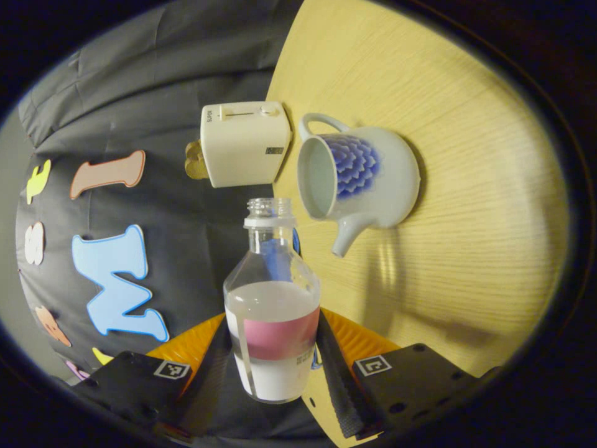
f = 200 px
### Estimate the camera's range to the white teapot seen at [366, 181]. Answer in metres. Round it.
0.11 m.

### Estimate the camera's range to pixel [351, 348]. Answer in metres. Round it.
0.09 m.

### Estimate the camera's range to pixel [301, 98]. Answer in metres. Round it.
0.26 m.

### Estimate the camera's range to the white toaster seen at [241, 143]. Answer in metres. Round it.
0.30 m.

